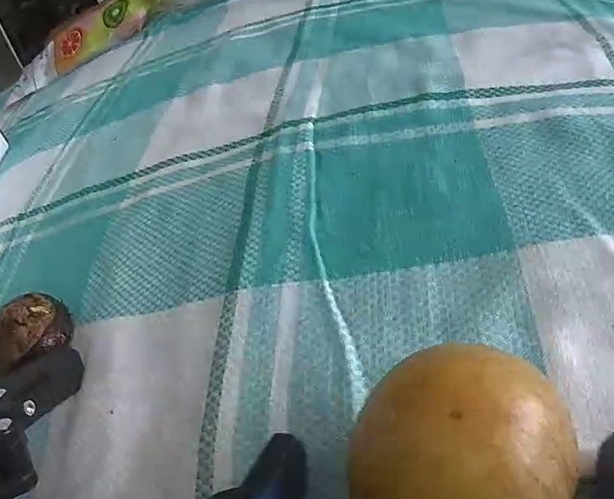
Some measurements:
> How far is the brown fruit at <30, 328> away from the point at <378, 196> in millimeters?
147
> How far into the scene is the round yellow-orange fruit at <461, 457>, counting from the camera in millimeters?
75
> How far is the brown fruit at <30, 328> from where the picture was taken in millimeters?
179
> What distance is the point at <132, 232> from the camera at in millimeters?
225
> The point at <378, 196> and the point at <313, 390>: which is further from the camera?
point at <378, 196>
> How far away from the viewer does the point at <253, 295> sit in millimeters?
173
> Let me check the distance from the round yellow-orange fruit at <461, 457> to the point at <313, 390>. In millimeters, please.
69
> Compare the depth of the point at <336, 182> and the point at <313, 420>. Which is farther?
point at <336, 182>
